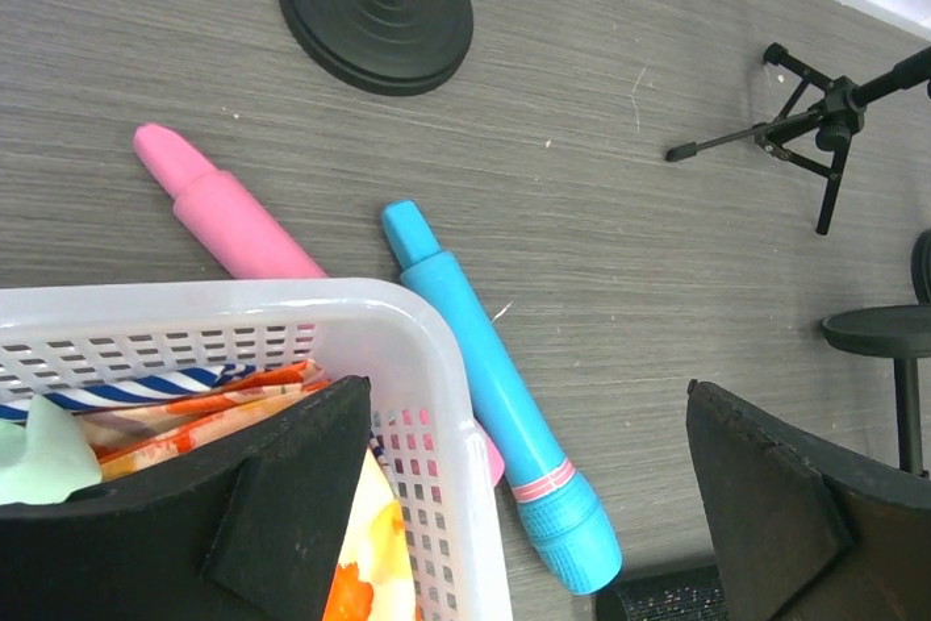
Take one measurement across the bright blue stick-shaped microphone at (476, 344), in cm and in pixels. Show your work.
Actual span ≈ 23.1 cm
Opposite edges: (405, 202), (598, 588)
Span in pixels = √((598 - 405)² + (588 - 202)²) = 432 px
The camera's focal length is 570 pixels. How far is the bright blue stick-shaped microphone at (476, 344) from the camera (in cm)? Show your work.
Distance from the camera = focal length · actual span / span in pixels = 570 · 23.1 / 432 = 30.5 cm
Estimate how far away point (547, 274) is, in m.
0.363
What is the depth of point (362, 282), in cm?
20.8
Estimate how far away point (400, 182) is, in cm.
32.7
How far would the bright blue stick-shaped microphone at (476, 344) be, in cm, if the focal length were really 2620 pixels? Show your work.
Distance from the camera = focal length · actual span / span in pixels = 2620 · 23.1 / 432 = 140.1 cm
